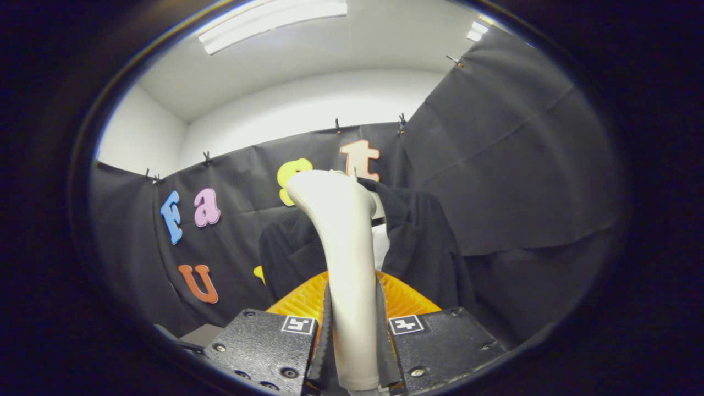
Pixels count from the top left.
Does the garment steamer seen at <344, 247> appear deeper in the image than the spot at <272, 194>?
Answer: No
Work out how far the spot at <279, 170> is from the camera's viewpoint. In millimeters, please. Leave out the unit.
Answer: 822
Depth of the spot at <376, 185> from the viewer? In millimeters, please. Leave out the unit.
Answer: 374
Estimate the distance that separates the dark garment seen at <423, 242> and the garment steamer seen at <344, 247>. In millimeters, please. Leave out the unit.
Answer: 249
Is it the case that the spot at <263, 217> lies farther from the camera than the dark garment seen at <423, 242>?
Answer: Yes
What is the true 3D distance from the spot at <376, 185> to the spot at <379, 117>? In millimeters, please. Leave out the unit.
Answer: 922
